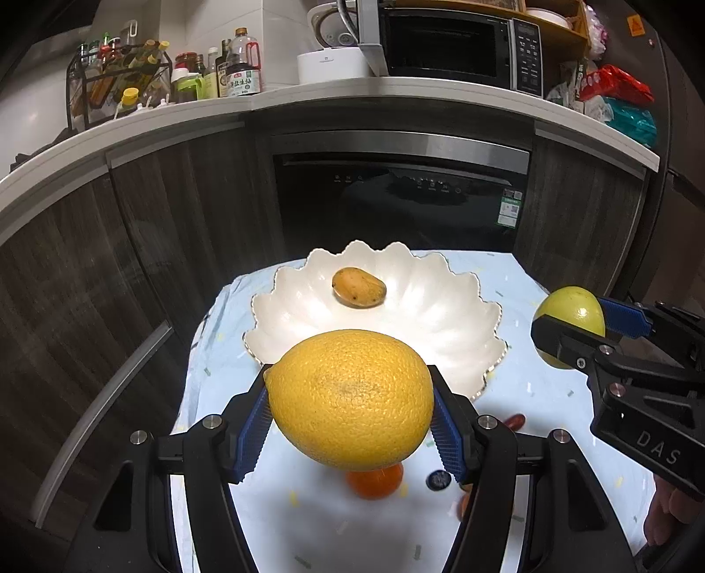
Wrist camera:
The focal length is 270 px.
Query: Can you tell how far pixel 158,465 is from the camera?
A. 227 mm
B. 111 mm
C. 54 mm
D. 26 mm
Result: C. 54 mm
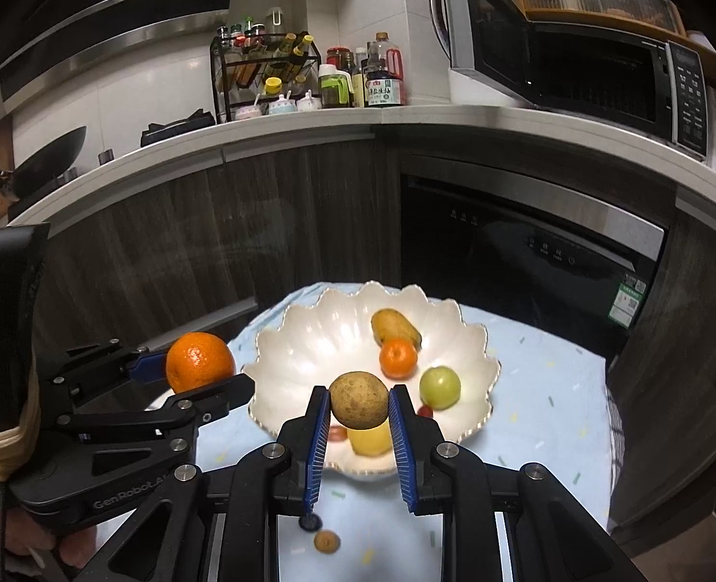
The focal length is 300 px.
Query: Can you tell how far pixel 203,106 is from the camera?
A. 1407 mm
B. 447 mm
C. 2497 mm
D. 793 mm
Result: D. 793 mm
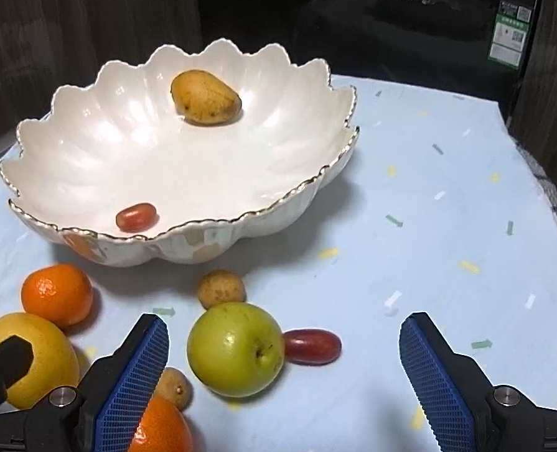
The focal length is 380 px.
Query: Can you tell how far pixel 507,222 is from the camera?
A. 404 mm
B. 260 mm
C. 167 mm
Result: B. 260 mm
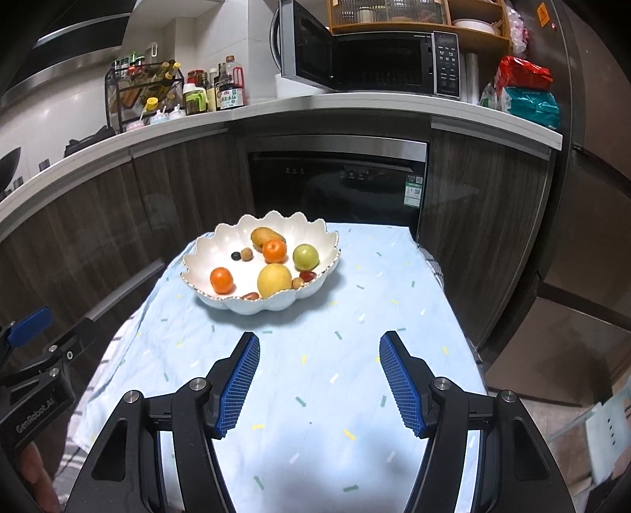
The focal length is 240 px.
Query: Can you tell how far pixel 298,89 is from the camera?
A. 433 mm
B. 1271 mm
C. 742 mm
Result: C. 742 mm
